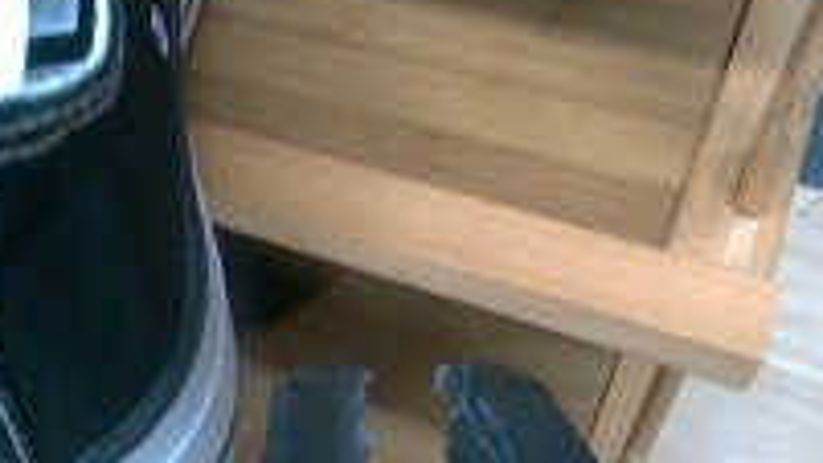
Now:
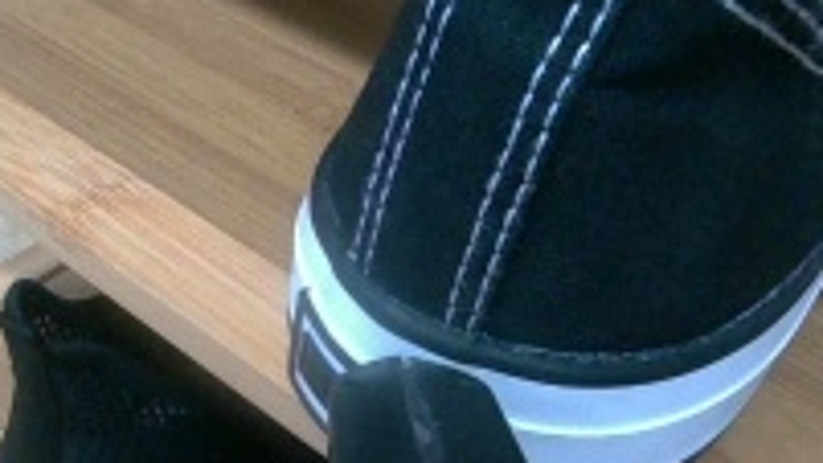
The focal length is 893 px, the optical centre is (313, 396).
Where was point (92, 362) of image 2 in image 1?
out of view
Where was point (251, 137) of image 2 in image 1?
out of view
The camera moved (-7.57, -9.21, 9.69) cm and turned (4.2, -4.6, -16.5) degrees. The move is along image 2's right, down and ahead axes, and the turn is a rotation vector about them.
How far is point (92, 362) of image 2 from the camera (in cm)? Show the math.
Match in image 1: out of view, so can't triangulate
Depth ≈ 22.6 cm
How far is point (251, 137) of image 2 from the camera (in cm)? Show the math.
Match in image 1: out of view, so can't triangulate
Depth ≈ 18.7 cm
